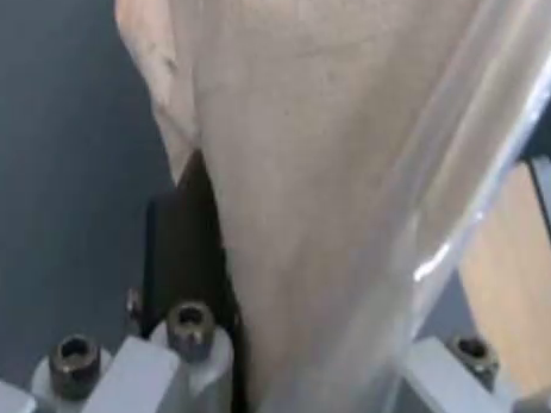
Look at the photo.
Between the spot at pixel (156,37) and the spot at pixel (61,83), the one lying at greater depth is the spot at pixel (61,83).
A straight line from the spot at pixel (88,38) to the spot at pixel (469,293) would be 28.8 cm long.
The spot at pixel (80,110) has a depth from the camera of 15.6 cm.
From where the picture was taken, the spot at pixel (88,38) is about 16.2 cm away.
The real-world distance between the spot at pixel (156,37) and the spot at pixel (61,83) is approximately 3.8 cm.
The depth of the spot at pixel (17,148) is 13.8 cm.
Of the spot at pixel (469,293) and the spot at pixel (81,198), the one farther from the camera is the spot at pixel (469,293).
